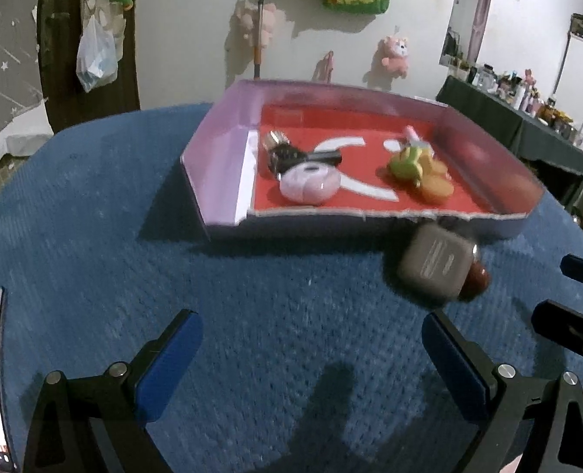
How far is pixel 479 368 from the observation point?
0.202 feet

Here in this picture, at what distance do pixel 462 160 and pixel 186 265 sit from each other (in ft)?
1.191

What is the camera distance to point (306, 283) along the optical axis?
173 millimetres

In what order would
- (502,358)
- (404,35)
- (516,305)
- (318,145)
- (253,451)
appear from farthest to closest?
(404,35) → (318,145) → (516,305) → (502,358) → (253,451)

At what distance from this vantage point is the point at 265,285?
0.169 meters

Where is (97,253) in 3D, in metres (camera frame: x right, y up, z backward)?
(-0.157, -0.013, -0.174)

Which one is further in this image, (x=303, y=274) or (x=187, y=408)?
(x=303, y=274)

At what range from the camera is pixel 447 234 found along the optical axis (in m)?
0.165

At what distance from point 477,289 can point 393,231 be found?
7.8 cm

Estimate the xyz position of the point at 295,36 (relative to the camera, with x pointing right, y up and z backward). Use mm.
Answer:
(-1, 1040, -1103)

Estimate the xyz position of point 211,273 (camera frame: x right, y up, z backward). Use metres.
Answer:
(-0.054, -0.025, -0.172)

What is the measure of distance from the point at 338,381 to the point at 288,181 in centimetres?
15.1

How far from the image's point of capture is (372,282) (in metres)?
0.175

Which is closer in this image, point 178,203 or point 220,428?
point 220,428

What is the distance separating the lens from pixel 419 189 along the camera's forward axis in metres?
0.247

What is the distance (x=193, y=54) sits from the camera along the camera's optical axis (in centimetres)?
111.0

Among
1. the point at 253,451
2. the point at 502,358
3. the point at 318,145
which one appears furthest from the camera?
the point at 318,145

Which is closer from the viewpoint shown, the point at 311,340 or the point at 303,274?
the point at 311,340

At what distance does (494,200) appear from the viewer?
0.254 m

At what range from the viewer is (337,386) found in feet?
0.410

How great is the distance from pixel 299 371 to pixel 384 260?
10.4 centimetres

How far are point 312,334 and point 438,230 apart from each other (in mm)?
112

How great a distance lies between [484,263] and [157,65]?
5.307 feet
